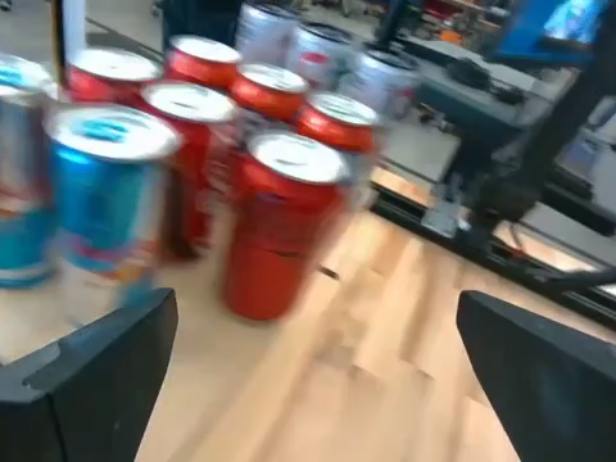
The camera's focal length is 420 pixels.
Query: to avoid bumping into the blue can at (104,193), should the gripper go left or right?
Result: Right
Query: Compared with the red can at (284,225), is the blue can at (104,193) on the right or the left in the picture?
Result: Left
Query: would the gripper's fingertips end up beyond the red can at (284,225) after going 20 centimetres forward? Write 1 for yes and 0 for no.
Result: 1
